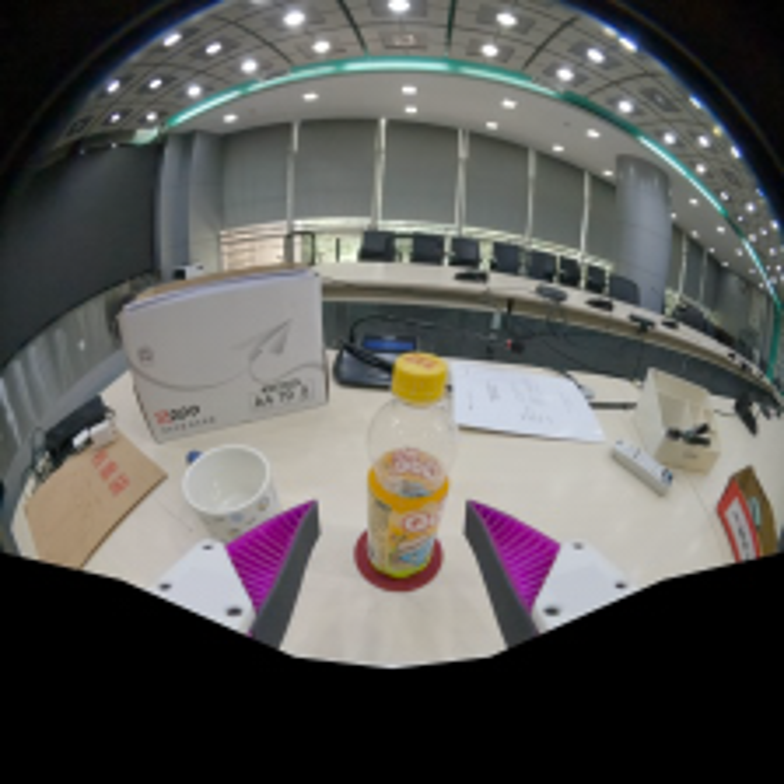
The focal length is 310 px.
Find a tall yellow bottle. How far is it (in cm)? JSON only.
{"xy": [411, 439], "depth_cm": 17.4}
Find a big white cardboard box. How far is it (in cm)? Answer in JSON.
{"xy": [211, 351], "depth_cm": 37.2}
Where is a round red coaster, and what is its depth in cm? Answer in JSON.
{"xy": [386, 582], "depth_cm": 25.3}
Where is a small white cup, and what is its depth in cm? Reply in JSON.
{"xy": [232, 488], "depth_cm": 31.4}
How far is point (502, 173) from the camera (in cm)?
407.9
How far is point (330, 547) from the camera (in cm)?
28.6
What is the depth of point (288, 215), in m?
4.153
